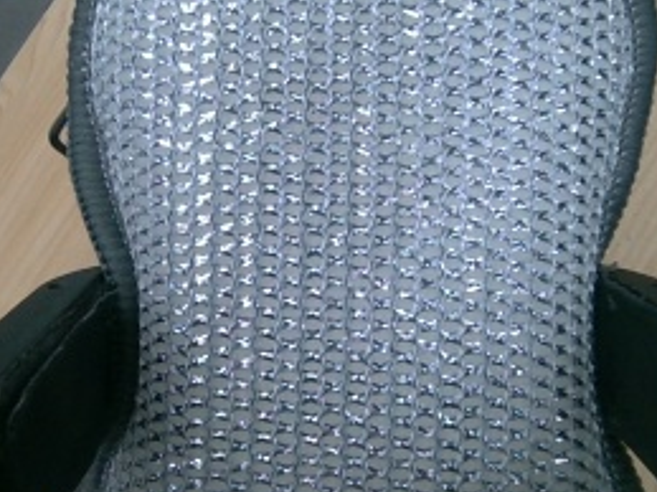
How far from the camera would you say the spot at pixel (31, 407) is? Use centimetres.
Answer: 6.1 cm
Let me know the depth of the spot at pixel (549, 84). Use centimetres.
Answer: 8.3 cm
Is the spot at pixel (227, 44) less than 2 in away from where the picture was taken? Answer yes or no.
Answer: no
